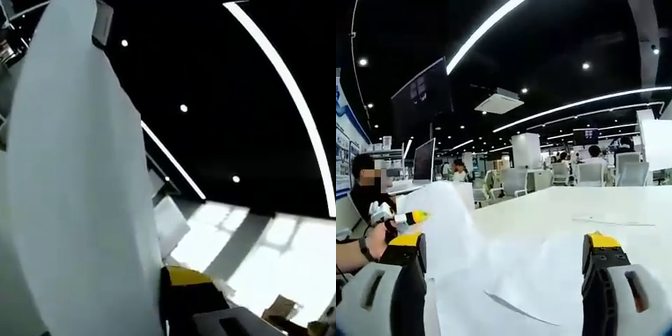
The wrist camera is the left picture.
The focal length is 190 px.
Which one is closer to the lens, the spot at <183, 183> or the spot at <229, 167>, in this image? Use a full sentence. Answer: The spot at <183, 183> and the spot at <229, 167> differ in depth, and the closer of them is the spot at <229, 167>.
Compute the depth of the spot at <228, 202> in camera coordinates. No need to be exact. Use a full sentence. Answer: Relative to the camera, the spot at <228, 202> sits at a depth of 4.5 m.
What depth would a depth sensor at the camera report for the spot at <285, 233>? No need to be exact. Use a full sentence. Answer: The z-distance from the camera to the spot at <285, 233> is 2.6 m.
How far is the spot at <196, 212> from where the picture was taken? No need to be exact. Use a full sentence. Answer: Relative to the camera, the spot at <196, 212> sits at a depth of 5.1 m.
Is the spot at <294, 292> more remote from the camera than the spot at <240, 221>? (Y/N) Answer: N
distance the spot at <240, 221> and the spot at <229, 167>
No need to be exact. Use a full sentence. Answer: The distance separating the spot at <240, 221> and the spot at <229, 167> is roughly 1.2 m.
